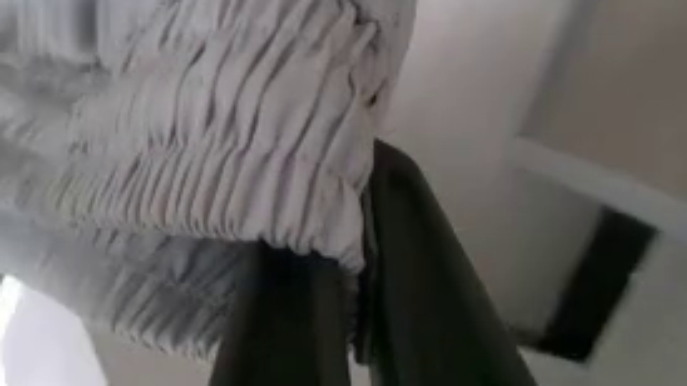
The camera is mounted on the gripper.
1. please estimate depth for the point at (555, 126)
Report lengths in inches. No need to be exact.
Maybe 39 in.
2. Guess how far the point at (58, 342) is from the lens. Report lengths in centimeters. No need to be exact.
Estimated at 58 cm.
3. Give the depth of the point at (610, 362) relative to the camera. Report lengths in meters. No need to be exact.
Looks like 1.06 m.
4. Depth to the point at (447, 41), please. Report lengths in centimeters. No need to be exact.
Roughly 95 cm.
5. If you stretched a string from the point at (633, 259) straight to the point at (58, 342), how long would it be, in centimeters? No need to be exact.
Close to 76 cm.
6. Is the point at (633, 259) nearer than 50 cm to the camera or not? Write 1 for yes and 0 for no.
0
